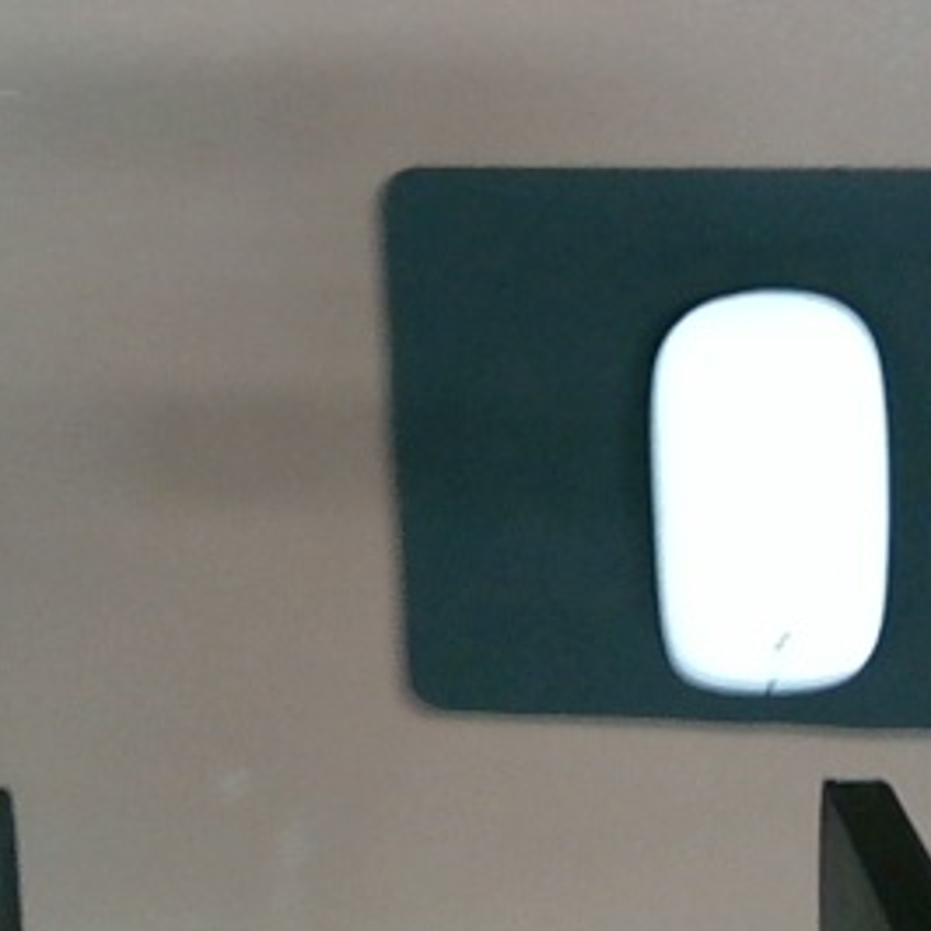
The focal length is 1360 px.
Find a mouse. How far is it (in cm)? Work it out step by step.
Position in the image: (771, 491)
Edge pixels: (768, 292), (768, 694)
Apparent size = 694 − 292 = 402 px
True size ≈ 11.0 cm
Distance from the camera = focal length × true size ÷ apparent size = 1360 × 11.0 ÷ 402 = 37.2 cm
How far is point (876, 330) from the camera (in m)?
0.353
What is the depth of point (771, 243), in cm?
34.9
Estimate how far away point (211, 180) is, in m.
0.359
